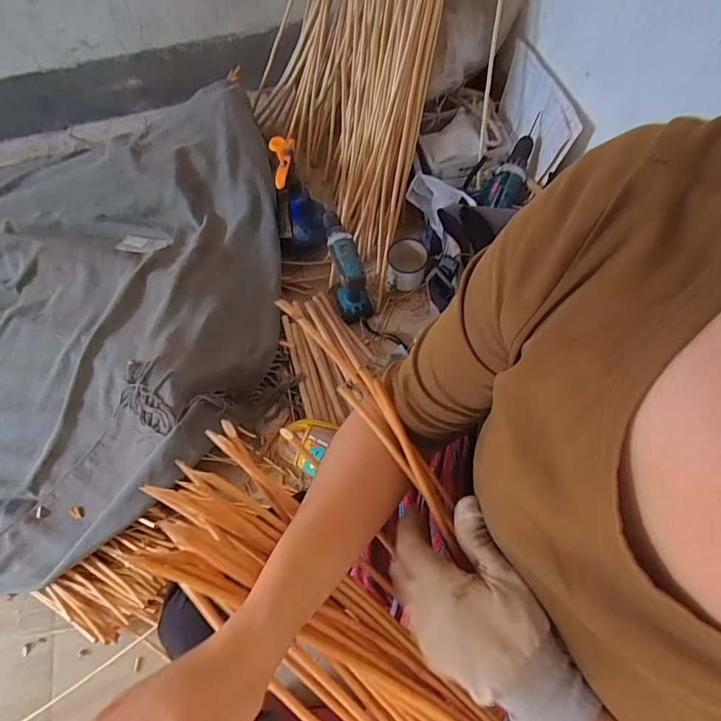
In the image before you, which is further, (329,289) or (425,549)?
(329,289)

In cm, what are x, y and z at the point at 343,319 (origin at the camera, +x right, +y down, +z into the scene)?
(-3.9, -9.6, 101.2)

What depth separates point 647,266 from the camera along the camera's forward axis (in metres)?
0.195

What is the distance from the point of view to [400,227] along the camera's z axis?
1090mm

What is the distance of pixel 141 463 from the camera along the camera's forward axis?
2.598 feet

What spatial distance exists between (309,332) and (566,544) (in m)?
0.765

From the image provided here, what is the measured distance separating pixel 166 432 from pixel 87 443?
0.654 feet

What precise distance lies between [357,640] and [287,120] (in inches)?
47.48

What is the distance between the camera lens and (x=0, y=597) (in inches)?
32.76

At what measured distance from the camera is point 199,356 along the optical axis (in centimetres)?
86.2

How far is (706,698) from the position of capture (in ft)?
0.654

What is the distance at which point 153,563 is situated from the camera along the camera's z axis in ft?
1.018

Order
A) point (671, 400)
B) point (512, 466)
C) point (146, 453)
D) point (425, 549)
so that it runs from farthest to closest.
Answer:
point (146, 453)
point (425, 549)
point (512, 466)
point (671, 400)

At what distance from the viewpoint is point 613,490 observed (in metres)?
0.216

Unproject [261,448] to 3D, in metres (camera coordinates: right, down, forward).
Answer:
(-0.210, 0.186, 0.923)

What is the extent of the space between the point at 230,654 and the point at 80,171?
1087 millimetres

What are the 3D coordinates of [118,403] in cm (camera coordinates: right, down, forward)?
(-46.4, 8.3, 83.2)

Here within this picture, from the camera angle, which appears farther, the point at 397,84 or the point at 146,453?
the point at 397,84

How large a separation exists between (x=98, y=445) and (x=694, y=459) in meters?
0.935

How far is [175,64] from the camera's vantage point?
1.140 m

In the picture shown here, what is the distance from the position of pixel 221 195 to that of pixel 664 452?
0.985 metres

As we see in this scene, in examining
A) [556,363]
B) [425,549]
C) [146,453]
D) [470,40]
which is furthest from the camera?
[470,40]

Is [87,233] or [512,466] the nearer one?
[512,466]
